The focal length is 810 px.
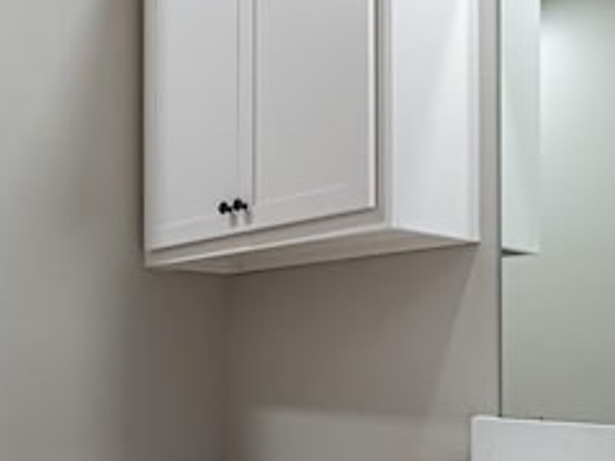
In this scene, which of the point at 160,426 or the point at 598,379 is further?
the point at 160,426

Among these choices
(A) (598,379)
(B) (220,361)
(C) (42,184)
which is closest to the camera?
(A) (598,379)

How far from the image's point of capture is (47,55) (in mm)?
1981

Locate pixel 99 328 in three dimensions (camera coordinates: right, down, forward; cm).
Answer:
(-53, 25, 200)

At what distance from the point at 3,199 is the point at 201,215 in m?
0.46

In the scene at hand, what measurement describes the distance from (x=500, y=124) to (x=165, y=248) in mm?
817

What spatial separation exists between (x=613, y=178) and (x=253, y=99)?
0.73 meters

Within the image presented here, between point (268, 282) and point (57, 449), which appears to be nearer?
point (57, 449)

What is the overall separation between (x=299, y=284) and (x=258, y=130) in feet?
1.65

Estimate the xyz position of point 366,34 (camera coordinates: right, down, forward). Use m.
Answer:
(0.10, -0.35, 1.61)

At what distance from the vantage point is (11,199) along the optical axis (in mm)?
1860

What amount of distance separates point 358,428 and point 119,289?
0.70 m

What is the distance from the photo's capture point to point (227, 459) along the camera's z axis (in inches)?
88.4

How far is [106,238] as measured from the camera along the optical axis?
205cm

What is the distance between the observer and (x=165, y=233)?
6.61 feet

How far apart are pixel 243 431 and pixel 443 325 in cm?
71

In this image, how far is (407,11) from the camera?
1.64 meters

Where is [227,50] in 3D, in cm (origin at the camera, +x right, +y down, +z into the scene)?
(-19, -39, 188)

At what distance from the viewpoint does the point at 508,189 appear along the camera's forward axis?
1772mm

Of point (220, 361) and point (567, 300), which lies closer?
point (567, 300)

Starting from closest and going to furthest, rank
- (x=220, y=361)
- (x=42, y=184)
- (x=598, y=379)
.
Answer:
(x=598, y=379) → (x=42, y=184) → (x=220, y=361)

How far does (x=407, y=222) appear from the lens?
159cm

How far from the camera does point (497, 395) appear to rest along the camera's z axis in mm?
1706
